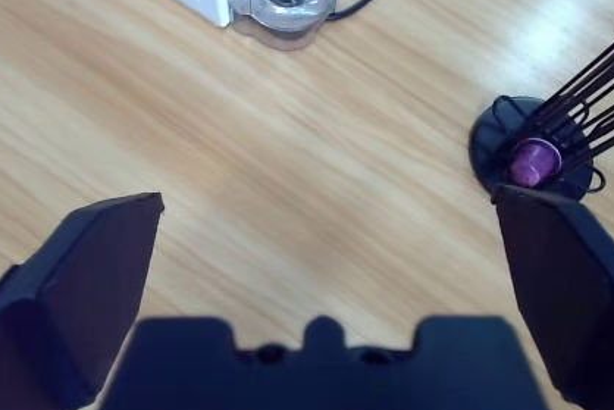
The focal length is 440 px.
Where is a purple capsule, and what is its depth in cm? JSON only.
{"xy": [538, 160], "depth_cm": 33.7}
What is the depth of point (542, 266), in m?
0.096
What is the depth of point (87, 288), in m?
0.083
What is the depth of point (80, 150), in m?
0.335
